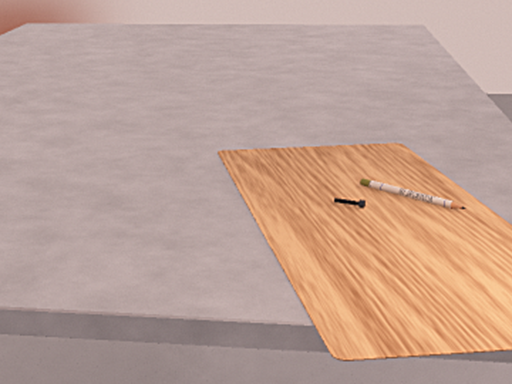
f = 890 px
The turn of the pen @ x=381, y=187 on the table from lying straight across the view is 42 degrees.
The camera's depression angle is 18 degrees.
